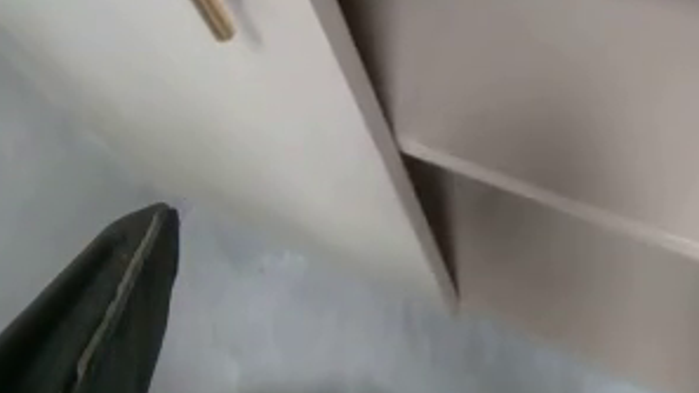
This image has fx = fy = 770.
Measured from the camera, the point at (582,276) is 70.7cm away.
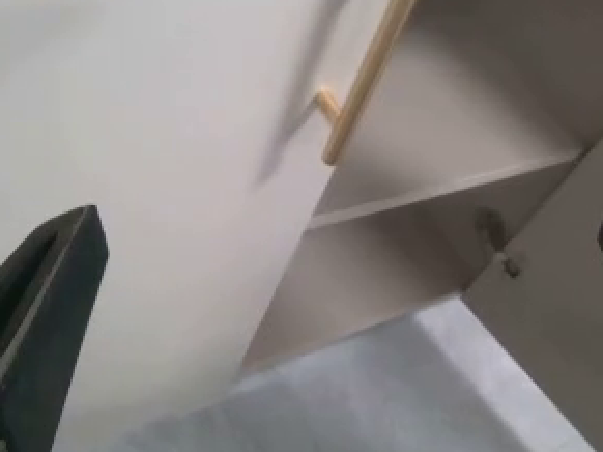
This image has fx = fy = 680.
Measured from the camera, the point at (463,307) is 106.7cm away.
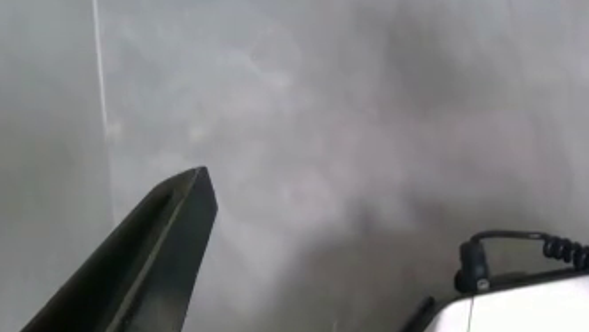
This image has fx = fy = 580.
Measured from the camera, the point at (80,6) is 74.1cm away.
